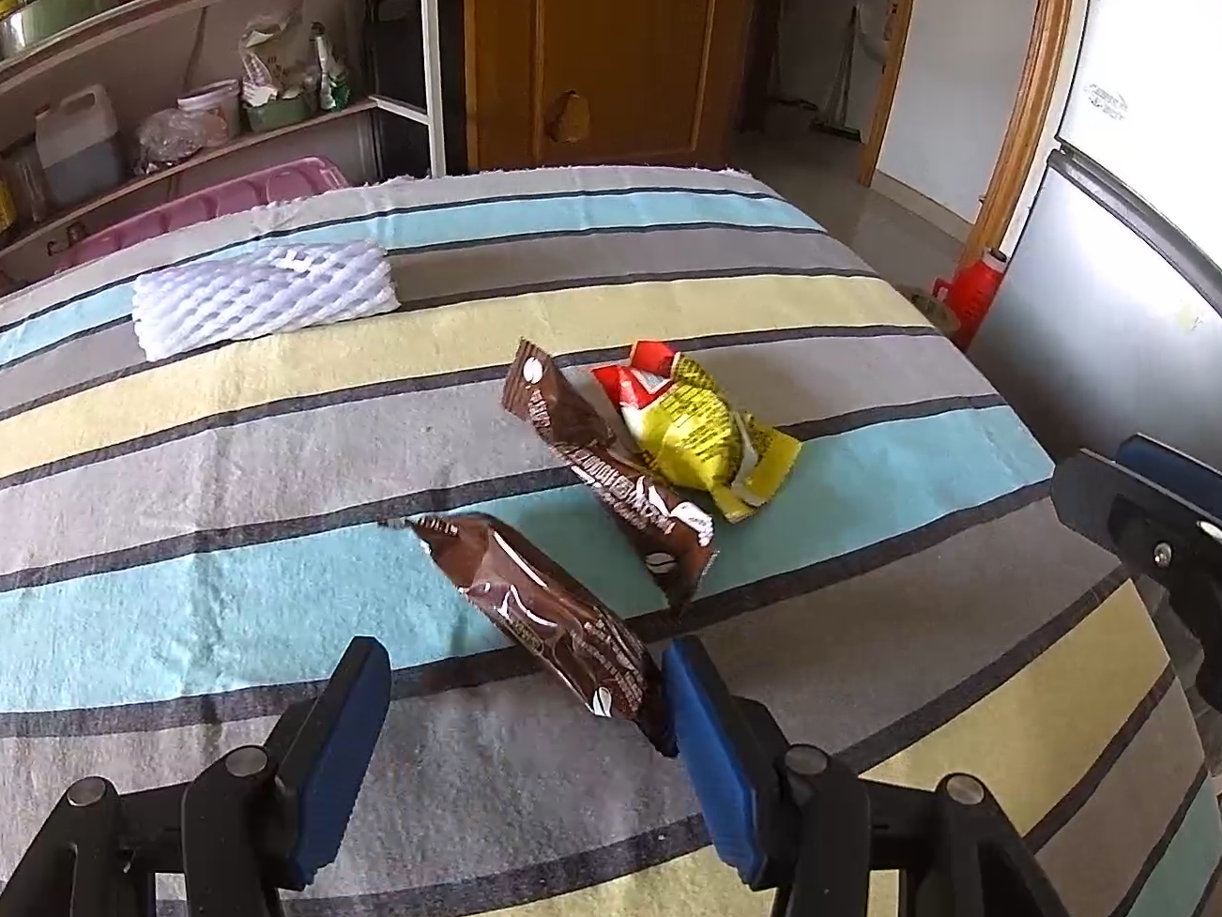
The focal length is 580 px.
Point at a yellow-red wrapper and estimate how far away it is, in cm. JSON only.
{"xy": [704, 444], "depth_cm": 15.4}
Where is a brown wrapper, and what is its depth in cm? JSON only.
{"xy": [667, 528], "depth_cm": 13.6}
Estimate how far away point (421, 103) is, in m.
0.89
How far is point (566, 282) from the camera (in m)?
0.24
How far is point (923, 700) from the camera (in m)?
0.12
